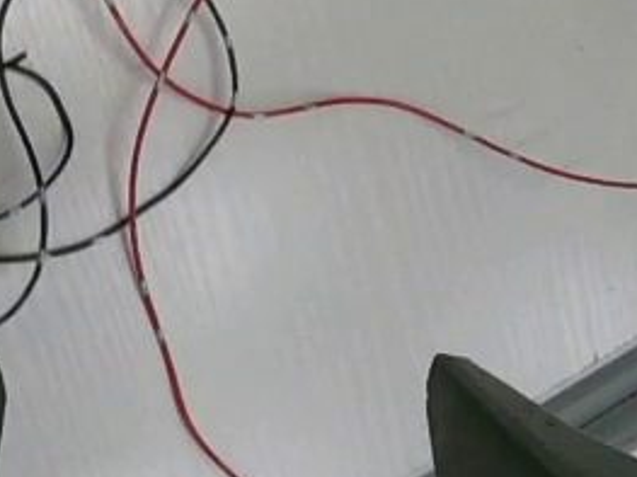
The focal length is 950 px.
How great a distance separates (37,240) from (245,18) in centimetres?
7.2

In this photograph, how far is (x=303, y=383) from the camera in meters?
0.260

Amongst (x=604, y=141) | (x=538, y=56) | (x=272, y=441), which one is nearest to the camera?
(x=272, y=441)

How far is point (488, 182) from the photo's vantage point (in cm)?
28.0

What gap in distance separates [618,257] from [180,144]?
161 millimetres

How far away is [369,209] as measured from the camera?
10.19 inches

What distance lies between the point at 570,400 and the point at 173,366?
0.148 m

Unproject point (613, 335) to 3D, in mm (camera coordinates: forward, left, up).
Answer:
(324, -97, -32)

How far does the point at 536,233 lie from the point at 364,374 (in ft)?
0.229

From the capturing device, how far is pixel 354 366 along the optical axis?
0.879 ft

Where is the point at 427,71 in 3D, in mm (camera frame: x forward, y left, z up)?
(259, -28, 44)

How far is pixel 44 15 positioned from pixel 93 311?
69 millimetres

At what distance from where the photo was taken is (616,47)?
29.5 cm

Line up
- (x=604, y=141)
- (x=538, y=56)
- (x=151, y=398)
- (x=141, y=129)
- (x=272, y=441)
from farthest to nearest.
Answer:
(x=604, y=141) → (x=538, y=56) → (x=272, y=441) → (x=151, y=398) → (x=141, y=129)

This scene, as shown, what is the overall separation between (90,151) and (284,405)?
90 mm

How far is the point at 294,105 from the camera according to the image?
0.785 ft

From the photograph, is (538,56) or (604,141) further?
(604,141)

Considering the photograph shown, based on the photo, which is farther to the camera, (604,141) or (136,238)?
(604,141)

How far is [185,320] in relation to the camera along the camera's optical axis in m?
0.236

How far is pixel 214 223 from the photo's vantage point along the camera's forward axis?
23.4cm

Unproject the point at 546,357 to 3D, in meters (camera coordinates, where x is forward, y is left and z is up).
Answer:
(0.309, -0.072, -0.038)

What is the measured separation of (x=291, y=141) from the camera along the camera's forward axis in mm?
241

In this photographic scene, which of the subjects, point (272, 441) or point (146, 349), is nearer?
point (146, 349)
